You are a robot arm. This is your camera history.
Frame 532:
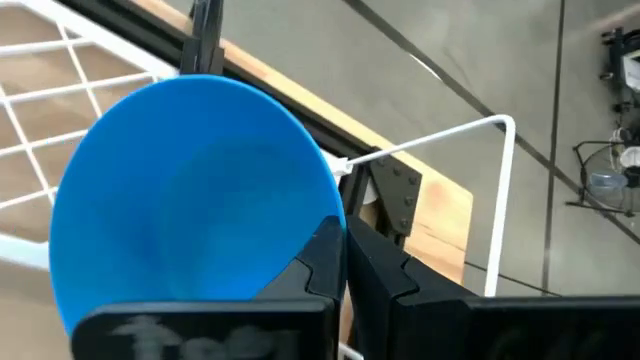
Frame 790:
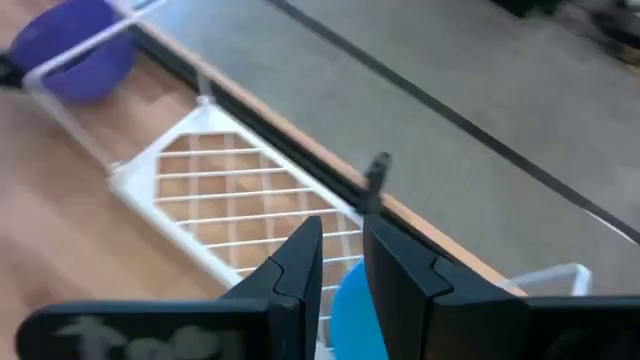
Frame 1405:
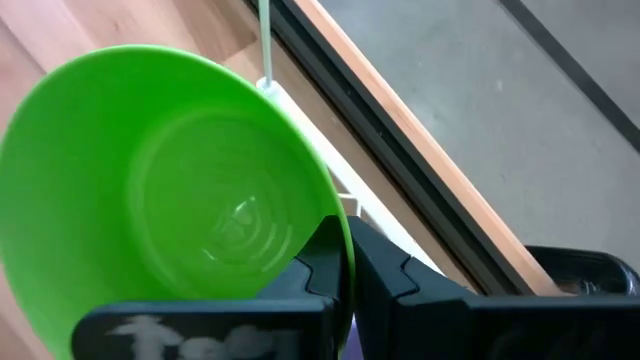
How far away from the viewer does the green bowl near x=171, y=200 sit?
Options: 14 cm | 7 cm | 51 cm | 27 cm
14 cm
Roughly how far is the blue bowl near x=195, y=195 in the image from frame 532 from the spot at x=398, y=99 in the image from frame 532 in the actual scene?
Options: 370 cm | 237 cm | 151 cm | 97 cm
151 cm
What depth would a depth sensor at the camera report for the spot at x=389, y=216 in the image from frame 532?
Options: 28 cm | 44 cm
28 cm
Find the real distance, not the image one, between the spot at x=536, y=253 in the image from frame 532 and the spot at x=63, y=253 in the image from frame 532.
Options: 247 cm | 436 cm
247 cm
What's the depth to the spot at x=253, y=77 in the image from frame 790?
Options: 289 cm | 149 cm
149 cm
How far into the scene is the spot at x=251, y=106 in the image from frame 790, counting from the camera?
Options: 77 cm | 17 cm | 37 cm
37 cm
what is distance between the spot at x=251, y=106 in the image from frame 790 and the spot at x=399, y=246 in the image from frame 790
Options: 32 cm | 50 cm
32 cm
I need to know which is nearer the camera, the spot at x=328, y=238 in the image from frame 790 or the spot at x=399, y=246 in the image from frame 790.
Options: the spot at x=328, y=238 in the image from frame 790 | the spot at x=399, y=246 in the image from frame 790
the spot at x=399, y=246 in the image from frame 790
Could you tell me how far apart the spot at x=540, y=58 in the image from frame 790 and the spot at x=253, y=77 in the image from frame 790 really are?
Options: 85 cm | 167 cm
167 cm
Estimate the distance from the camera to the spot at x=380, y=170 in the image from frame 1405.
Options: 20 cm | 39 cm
20 cm
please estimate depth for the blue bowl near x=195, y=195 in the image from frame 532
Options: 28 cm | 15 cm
15 cm
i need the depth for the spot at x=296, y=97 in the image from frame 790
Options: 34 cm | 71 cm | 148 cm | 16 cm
148 cm
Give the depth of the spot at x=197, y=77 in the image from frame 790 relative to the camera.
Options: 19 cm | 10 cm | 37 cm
37 cm
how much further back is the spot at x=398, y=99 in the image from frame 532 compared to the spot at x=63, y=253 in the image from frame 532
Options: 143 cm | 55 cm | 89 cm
143 cm
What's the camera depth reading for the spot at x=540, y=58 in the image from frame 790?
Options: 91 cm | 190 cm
190 cm
